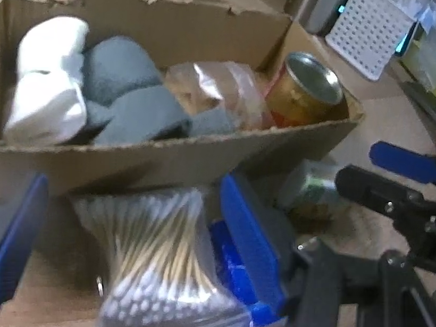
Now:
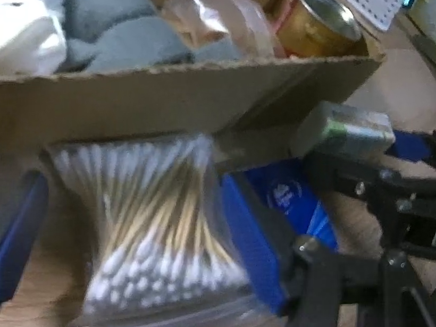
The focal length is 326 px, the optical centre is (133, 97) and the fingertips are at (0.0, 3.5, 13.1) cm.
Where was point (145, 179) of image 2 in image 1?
[149, 225]
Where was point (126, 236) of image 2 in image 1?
[132, 268]
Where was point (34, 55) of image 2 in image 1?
[60, 120]
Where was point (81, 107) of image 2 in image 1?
[100, 167]
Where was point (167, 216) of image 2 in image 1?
[165, 253]
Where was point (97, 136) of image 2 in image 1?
[111, 191]
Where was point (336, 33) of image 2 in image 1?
[317, 99]
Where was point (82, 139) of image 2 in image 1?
[98, 192]
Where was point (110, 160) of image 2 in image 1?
[121, 209]
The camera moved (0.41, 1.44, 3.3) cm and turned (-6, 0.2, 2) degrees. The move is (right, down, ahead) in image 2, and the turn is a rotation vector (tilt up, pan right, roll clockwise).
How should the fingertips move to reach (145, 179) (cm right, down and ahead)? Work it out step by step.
In image 1: (149, 225)
Lens distortion: small
With the camera's turn undone = (149, 225) rotated by (6, -0.2, -2) degrees = (151, 186)
Parallax in y = 186 - 179 = 7 px, too small to triangulate
Depth by eye: about 12.7 cm
Right of the camera = (x - centre x) * depth / focal length = (145 - 133) * 12.7 / 326 = 0.5 cm
Down from the camera = (y - centre y) * depth / focal length = (179 - 97) * 12.7 / 326 = 3.2 cm
From the fingertips = (right, down, depth) - fingertips = (0.5, 3.2, 12.7) - (0.0, 3.5, 13.1) = (0.5, -0.3, -0.4) cm
Between the fingers? yes
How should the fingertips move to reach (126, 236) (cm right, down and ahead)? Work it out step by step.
In image 1: (132, 268)
Lens distortion: too large to triangulate
Depth by eye: about 11.3 cm
Right of the camera: about -0.2 cm
Down from the camera: about 5.2 cm
From the fingertips = (right, down, depth) - fingertips = (-0.2, 5.2, 11.3) - (0.0, 3.5, 13.1) = (-0.2, 1.7, -1.8) cm
Between the fingers? maybe
